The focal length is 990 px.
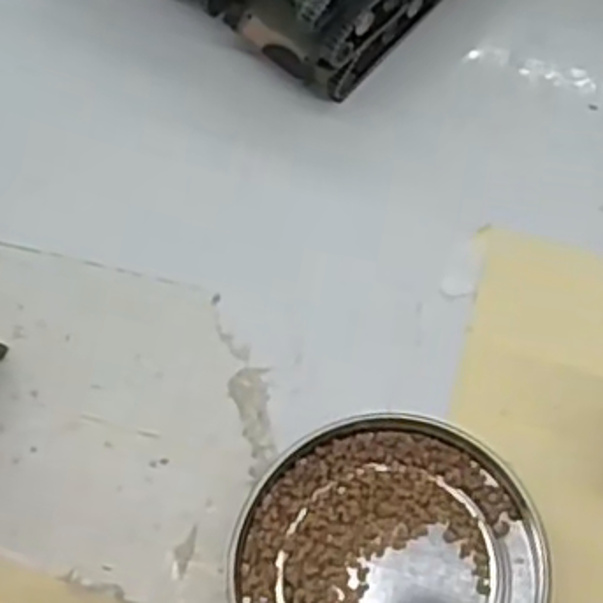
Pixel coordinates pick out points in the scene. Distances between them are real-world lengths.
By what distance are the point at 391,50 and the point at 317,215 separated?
0.07 m

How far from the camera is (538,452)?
268 millimetres

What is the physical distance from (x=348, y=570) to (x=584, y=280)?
11.0 centimetres

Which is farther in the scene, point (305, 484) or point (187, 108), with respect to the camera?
point (187, 108)

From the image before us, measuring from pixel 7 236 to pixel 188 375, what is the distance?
7.5 cm

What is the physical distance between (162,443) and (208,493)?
20mm

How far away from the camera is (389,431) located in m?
0.27

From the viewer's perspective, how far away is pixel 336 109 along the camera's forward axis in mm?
322

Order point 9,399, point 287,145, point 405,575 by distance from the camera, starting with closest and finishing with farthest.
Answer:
1. point 405,575
2. point 9,399
3. point 287,145

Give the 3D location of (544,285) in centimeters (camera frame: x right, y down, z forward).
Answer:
(7.2, -0.5, 29.1)

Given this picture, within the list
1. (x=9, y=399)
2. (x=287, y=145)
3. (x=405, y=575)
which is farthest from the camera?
(x=287, y=145)

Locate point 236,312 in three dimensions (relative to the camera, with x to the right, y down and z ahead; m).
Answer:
(-0.019, 0.003, 0.295)

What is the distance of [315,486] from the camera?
10.51 inches

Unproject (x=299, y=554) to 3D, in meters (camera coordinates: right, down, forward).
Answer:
(0.000, 0.066, 0.260)

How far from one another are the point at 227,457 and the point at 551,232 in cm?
11.8

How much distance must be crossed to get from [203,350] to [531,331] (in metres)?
0.10

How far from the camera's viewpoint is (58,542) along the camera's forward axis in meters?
0.27

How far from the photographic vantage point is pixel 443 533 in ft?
0.86

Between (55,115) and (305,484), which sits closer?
(305,484)

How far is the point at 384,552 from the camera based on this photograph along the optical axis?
26.1cm

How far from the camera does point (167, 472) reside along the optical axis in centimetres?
27.6

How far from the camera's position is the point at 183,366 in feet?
0.94
